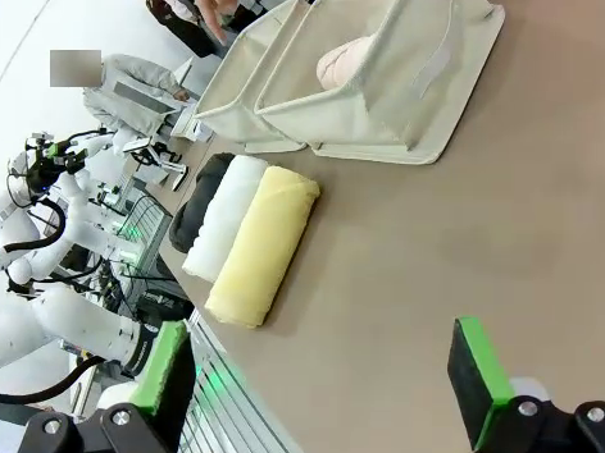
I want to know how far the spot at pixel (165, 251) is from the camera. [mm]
1120 mm
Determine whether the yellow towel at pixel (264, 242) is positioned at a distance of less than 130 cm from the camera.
yes
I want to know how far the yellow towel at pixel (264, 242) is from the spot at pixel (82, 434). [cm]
47.7 cm
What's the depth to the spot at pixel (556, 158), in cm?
33.7 cm
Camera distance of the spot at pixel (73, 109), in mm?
4664 mm
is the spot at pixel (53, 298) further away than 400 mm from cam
yes
